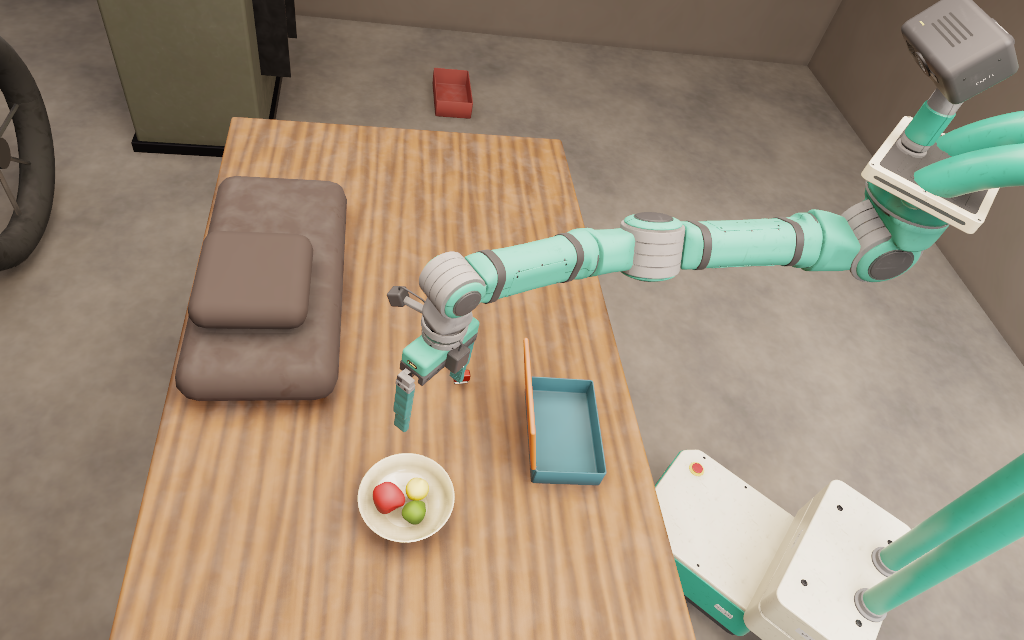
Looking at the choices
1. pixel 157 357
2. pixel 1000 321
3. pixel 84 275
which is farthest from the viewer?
pixel 1000 321

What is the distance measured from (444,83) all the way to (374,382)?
256.7 cm

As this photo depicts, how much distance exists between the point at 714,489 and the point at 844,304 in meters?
1.407

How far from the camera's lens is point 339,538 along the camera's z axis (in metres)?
1.203

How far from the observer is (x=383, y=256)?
1.656 m

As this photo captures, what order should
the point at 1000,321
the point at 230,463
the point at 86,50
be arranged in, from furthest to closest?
the point at 86,50 > the point at 1000,321 > the point at 230,463

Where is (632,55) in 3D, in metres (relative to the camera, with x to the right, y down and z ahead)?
(0.726, -1.593, 4.142)

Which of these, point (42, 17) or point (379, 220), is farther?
point (42, 17)

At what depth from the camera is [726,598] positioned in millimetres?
1846

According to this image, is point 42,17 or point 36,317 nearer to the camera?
point 36,317

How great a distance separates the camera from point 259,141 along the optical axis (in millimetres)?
1853

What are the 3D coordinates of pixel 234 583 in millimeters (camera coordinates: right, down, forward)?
(-455, 432, 1127)

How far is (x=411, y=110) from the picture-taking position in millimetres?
3402

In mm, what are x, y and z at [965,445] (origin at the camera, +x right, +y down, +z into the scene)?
(1716, 475, 2603)

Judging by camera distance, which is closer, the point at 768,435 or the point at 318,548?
the point at 318,548

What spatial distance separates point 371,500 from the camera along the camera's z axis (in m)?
1.240

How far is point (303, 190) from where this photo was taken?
1626mm

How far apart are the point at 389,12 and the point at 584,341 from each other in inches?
118.08

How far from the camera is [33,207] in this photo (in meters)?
2.462

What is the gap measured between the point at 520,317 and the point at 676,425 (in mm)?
1079

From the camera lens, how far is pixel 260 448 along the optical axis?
1287mm

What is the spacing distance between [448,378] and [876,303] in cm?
237.0

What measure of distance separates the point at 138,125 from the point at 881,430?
315.8 centimetres
